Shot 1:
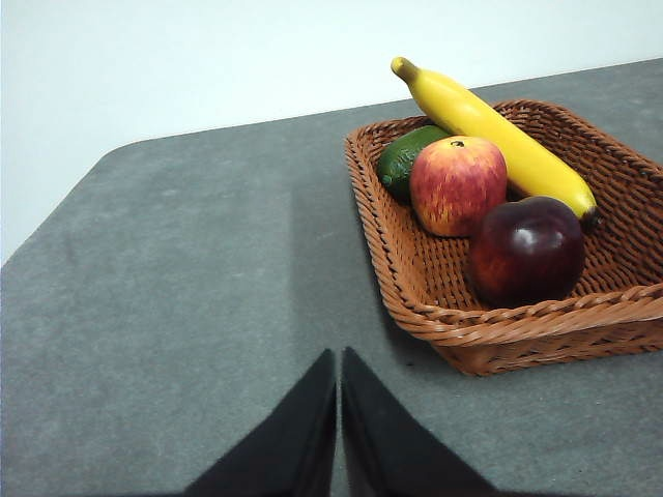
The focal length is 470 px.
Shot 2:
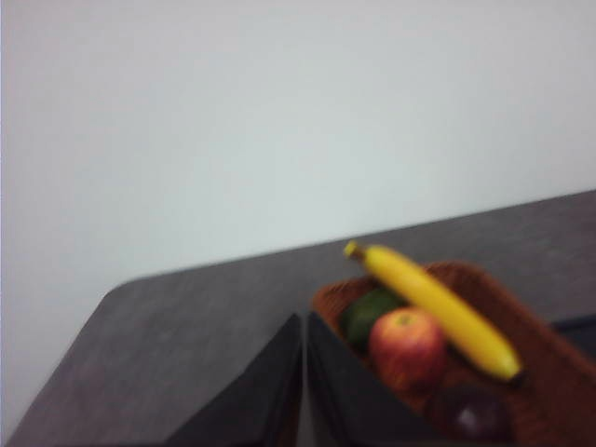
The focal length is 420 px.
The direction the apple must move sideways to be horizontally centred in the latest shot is left.
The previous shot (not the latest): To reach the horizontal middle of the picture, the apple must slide left.
